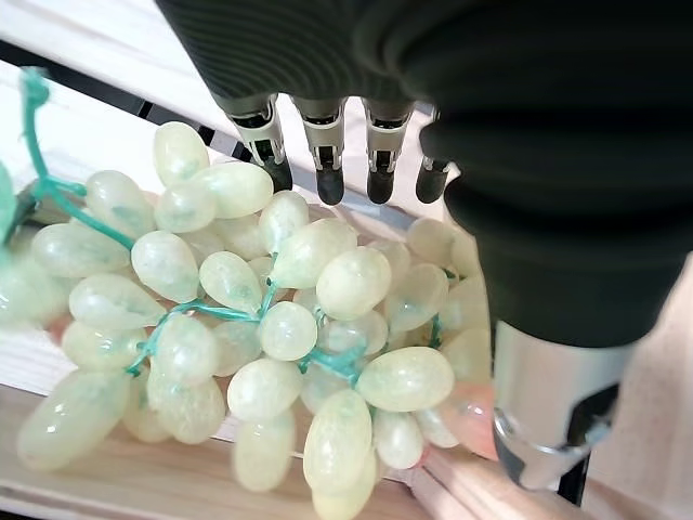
How far does the point at x=334, y=177 lie from the point of view of this shot (meters)? Answer in JSON. Answer: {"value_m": 0.160}
Estimate the distance that separates the point at x=50, y=421 and the point at x=491, y=460. In meters, please. Answer in JSON. Answer: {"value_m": 0.169}
Quick one: depth of the point at x=491, y=460 (meters)? Answer in JSON. Answer: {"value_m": 0.145}
